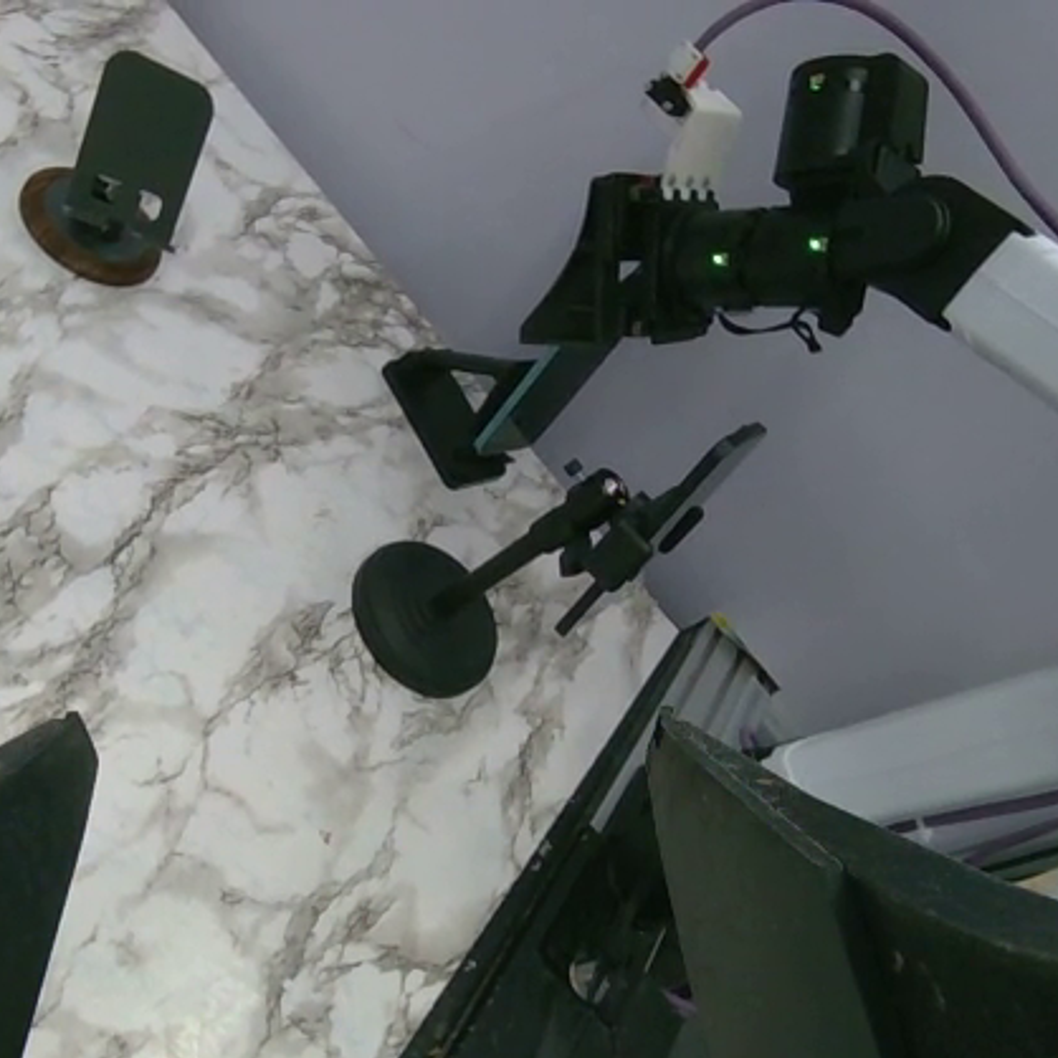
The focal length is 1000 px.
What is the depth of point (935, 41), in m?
0.617
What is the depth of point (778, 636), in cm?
86.9
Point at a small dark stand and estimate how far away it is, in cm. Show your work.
Location: (102, 216)
Endpoints: (69, 270), (169, 71)
Span in the image = √((169 - 69)² + (270 - 71)²) = 223 px
Physical span ≈ 13.4 cm
Distance = focal length × physical span / span in the image = 1000 × 13.4 / 223 = 60.1 cm
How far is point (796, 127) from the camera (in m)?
0.535
